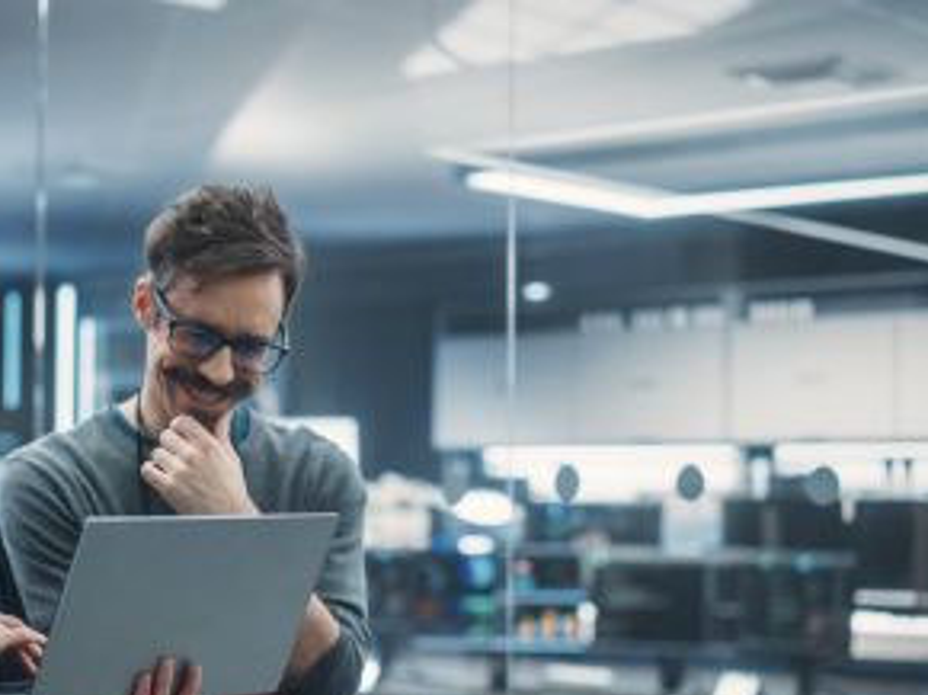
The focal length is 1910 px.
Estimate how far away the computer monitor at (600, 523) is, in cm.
417.6
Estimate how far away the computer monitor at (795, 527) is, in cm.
393.4
